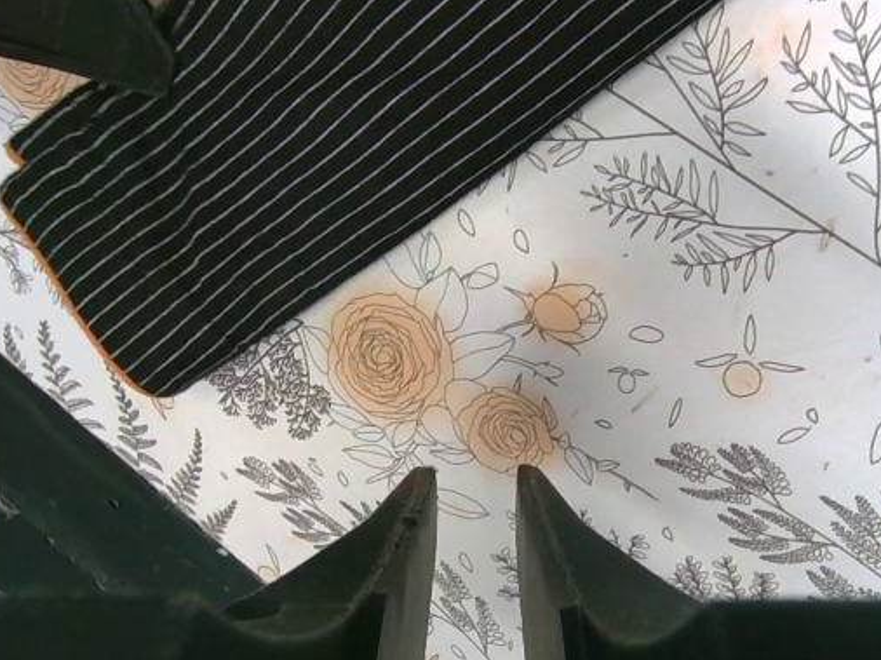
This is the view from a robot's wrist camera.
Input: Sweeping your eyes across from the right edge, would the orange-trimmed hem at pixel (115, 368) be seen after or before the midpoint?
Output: After.
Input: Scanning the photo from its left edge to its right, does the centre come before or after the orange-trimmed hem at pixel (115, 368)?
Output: After.
